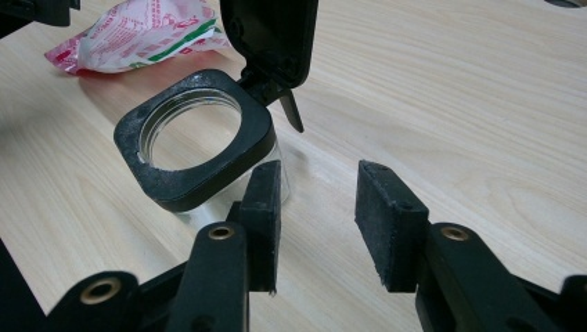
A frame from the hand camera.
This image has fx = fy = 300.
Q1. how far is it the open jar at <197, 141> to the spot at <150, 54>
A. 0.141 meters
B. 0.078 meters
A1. B.

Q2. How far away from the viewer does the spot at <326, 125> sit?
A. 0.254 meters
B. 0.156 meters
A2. A.

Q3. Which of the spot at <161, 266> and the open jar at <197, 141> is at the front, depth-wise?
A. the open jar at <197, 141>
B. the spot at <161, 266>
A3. B.

